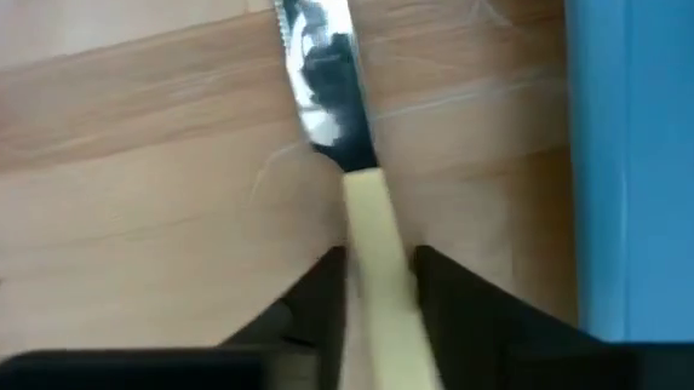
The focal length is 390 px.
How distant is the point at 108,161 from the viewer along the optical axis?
96 millimetres

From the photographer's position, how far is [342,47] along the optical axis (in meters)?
0.086

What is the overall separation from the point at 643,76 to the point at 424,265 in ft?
0.214

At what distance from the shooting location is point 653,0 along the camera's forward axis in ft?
0.274

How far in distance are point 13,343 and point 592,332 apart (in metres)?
0.156

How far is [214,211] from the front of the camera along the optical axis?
3.96 inches

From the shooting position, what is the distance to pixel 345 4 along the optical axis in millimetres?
85

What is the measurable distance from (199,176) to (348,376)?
0.236 feet

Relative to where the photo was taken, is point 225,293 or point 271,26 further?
point 225,293

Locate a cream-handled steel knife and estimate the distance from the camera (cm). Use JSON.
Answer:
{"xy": [344, 150], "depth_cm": 9.4}

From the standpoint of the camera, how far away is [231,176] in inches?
3.85

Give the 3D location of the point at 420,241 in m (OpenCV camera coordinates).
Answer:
(0.019, 0.012, 0.103)

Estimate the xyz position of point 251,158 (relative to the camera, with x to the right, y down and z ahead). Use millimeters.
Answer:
(-24, -9, 96)

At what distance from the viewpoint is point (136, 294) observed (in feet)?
0.354

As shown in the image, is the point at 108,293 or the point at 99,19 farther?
the point at 108,293

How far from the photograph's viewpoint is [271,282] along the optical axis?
0.107m

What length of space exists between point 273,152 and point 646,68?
0.087 metres
